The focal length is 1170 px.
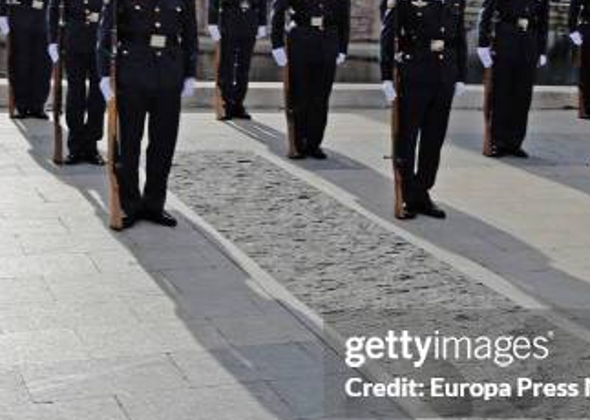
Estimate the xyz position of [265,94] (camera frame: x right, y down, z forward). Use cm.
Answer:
(-34, -132, 1333)

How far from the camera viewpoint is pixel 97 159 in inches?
382

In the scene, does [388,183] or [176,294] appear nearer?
[176,294]

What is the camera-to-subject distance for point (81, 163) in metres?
9.68

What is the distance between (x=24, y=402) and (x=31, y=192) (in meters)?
3.98

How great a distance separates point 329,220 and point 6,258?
96.3 inches

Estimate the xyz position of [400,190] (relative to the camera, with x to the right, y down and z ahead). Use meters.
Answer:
(0.76, -0.14, 8.51)

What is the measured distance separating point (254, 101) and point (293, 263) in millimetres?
6385

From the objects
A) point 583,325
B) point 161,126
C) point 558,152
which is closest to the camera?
point 583,325

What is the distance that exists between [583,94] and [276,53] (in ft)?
16.9

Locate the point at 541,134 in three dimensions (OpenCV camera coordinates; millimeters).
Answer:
(2652, -815, 12776)

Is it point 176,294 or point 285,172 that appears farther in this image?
point 285,172

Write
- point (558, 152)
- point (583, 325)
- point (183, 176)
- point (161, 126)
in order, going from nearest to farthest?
1. point (583, 325)
2. point (161, 126)
3. point (183, 176)
4. point (558, 152)

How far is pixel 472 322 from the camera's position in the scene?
20.3ft

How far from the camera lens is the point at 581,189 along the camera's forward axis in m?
10.0

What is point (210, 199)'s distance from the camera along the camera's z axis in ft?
28.6

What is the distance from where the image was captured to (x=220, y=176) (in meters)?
9.60

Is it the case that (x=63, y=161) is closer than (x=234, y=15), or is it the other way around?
(x=63, y=161)

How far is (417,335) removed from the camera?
5961mm

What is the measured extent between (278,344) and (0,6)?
22.9 ft

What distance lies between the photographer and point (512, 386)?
5370mm

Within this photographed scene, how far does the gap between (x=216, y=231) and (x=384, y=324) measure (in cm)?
210

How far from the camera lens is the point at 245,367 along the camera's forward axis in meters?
5.38
